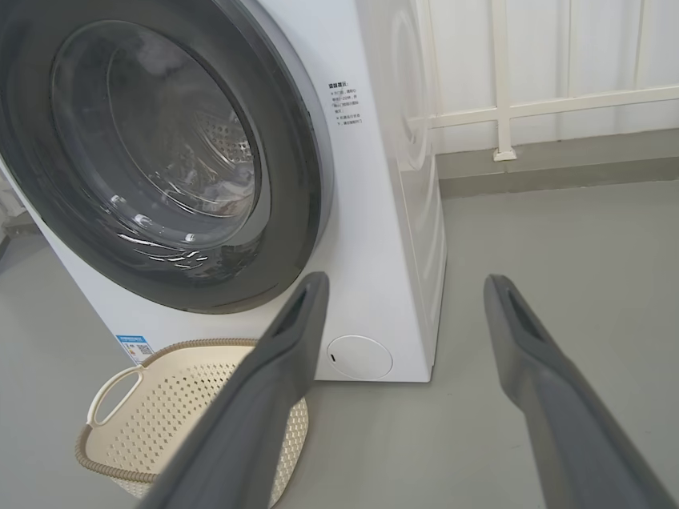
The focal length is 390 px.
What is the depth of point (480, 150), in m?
1.222
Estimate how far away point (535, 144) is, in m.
1.245
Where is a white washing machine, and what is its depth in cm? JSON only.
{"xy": [275, 131], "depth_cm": 40.3}
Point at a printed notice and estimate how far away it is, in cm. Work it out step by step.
Location: (343, 94)
Edges: (341, 81), (348, 124)
Apparent size = √((348 - 341)² + (124 - 81)²) = 44 px
True size ≈ 4.5 cm
Depth = focal length × true size / apparent size = 390 × 4.5 / 44 = 39.9 cm
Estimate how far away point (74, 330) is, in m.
0.956
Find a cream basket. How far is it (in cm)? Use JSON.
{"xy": [129, 442], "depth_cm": 55.7}
